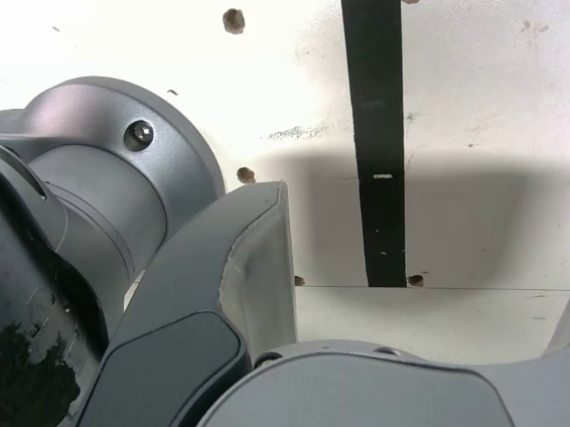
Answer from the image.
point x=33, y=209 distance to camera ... 113 millimeters
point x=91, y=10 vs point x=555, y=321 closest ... point x=91, y=10
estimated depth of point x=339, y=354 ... 59 millimeters
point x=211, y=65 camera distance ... 159 millimeters
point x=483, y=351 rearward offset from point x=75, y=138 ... 64 millimeters
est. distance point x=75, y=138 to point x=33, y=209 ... 59 millimeters
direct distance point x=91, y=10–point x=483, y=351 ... 261 millimeters
